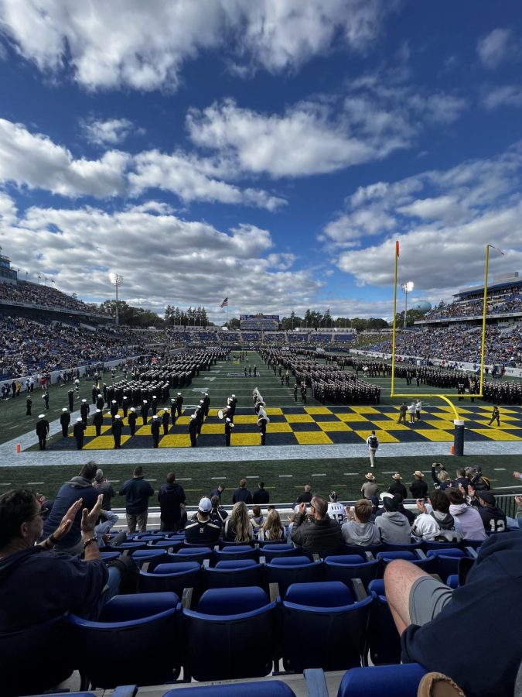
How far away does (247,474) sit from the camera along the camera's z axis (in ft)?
33.5

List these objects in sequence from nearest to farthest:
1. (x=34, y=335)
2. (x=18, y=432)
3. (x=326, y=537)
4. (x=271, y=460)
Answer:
(x=326, y=537)
(x=271, y=460)
(x=18, y=432)
(x=34, y=335)

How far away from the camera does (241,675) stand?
2002mm

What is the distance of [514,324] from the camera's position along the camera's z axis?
2080 inches

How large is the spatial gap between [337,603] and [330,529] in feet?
4.60

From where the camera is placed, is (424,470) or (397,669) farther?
(424,470)

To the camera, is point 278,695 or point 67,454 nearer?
point 278,695

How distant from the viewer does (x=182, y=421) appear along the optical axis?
16328 millimetres

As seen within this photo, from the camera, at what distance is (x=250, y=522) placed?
180 inches

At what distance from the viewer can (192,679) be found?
2324 mm

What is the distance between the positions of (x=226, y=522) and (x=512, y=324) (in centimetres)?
6470

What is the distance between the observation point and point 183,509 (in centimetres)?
634

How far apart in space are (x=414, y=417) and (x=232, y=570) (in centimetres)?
1589

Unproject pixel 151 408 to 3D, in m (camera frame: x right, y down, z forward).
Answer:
(-6.13, 3.37, 18.30)

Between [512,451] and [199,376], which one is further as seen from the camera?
[199,376]

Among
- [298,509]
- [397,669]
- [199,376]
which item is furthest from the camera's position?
[199,376]

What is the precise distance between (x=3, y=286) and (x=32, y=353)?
2315 cm

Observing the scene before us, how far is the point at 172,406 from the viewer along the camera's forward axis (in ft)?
54.5

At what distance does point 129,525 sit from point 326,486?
17.5ft

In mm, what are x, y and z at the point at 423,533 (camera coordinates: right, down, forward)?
(2115, 2412, 4238)

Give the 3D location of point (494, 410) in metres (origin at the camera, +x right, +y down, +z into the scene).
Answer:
(11.11, 2.96, 15.48)

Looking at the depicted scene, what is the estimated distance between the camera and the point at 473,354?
4406cm

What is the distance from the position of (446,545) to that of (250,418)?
13.5 meters
